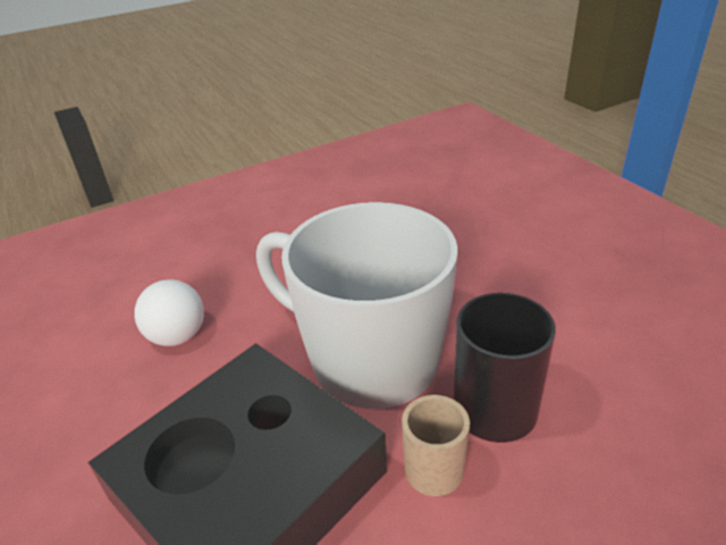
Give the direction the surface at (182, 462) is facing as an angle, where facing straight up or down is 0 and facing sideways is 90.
0°
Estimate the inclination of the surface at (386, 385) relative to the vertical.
7°
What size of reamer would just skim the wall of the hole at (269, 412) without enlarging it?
24 millimeters
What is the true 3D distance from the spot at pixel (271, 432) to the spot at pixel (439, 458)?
88 millimeters
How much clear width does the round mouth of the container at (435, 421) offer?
29 millimeters
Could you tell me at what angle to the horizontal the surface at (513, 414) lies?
89°
